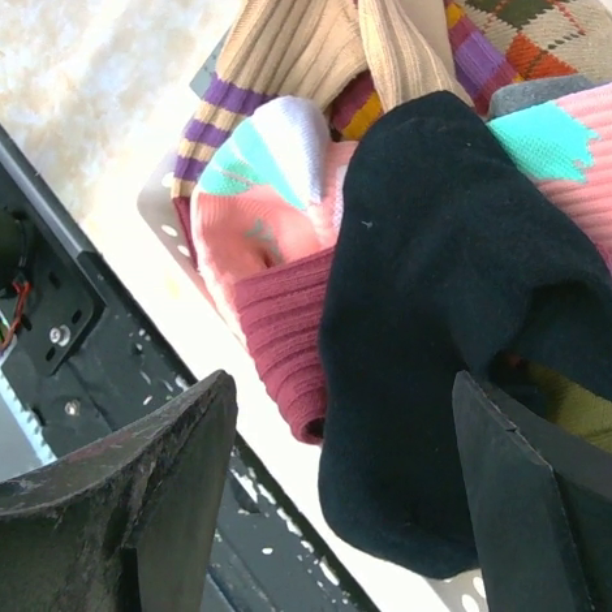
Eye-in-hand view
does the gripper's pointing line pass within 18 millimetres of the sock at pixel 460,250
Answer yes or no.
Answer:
No
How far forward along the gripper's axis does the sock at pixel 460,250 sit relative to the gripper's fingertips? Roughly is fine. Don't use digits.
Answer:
Forty-nine millimetres
